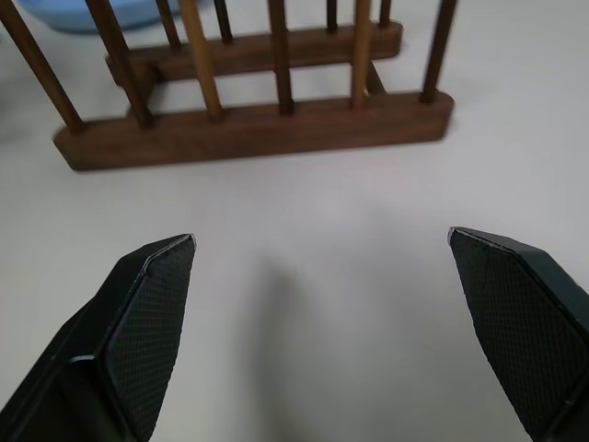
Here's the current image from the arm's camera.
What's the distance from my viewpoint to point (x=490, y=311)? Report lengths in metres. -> approx. 0.080 metres
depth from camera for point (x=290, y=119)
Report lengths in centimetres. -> approx. 19.0 centimetres
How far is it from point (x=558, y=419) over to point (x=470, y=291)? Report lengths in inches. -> approx. 1.3 inches
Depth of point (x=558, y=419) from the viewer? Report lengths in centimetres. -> approx. 6.0 centimetres
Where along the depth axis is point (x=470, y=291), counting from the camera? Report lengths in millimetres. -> approx. 89 millimetres
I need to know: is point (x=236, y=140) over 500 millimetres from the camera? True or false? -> false
